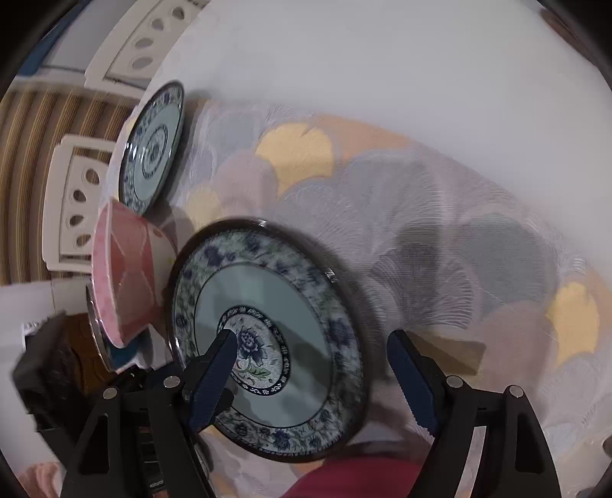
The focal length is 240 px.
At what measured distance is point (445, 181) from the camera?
8.7cm

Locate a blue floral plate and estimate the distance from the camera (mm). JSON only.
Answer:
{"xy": [306, 307], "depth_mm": 120}

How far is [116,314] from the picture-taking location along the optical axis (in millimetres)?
116

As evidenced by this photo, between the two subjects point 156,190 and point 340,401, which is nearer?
point 340,401

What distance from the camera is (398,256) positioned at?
0.330ft

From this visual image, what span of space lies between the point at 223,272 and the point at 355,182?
96 mm

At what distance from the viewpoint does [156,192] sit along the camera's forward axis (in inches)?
7.12

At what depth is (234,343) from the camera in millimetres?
107

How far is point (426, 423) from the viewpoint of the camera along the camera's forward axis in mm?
61

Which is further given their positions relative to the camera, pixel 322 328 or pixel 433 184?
pixel 322 328

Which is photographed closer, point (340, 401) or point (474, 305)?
point (474, 305)

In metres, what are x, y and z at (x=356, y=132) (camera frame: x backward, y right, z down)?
(-0.104, 0.025, -0.070)

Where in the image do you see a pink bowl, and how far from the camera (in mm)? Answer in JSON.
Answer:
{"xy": [126, 284], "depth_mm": 121}

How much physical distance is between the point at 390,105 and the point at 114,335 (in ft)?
0.754

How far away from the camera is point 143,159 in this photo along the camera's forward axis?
220mm

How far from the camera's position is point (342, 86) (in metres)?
0.106

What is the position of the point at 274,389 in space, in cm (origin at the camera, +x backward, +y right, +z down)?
(-13.4, -2.0, 7.5)

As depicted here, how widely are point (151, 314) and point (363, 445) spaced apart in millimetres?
183

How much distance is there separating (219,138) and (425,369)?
19.2 cm
